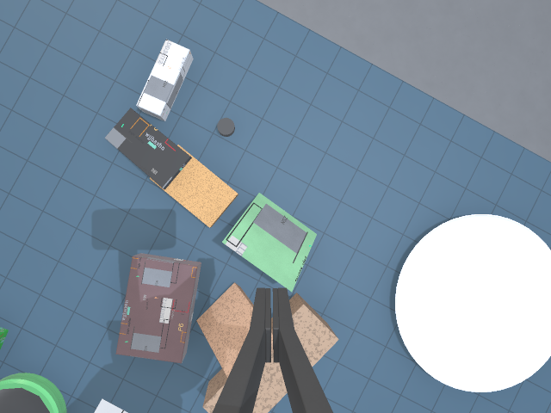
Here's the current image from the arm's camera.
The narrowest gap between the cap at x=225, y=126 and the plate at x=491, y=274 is 234 mm.
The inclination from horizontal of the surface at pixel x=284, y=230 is 52 degrees.
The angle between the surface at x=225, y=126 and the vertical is 90 degrees.
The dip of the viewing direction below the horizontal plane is 86 degrees.
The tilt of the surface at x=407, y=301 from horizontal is 17 degrees.
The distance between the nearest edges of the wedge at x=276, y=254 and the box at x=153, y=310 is 38 mm.
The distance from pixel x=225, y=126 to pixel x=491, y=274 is 340 mm.
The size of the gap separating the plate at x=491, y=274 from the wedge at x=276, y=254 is 99 mm.
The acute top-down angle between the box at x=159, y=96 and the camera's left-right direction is 67 degrees.
